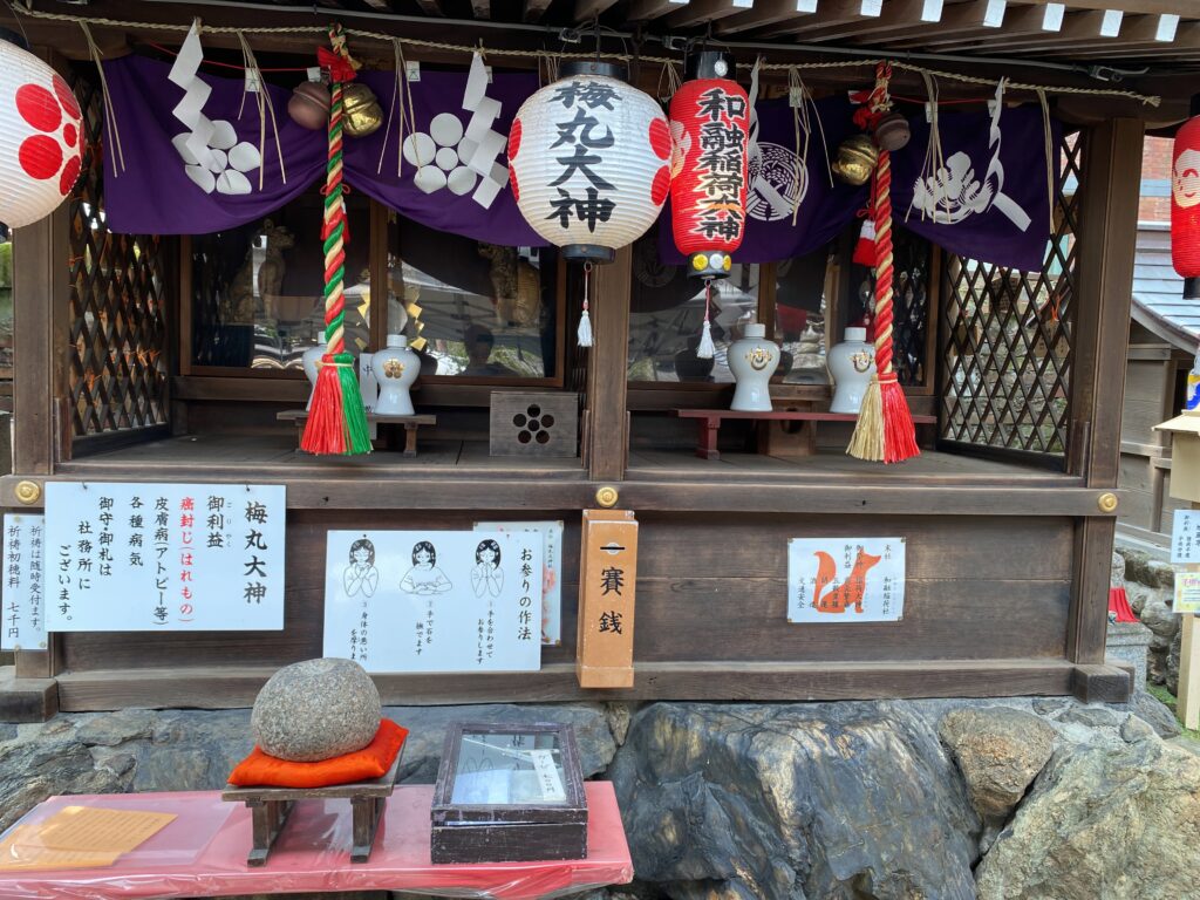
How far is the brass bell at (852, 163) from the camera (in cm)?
438.7
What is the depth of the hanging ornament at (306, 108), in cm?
385.4
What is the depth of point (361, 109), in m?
3.912
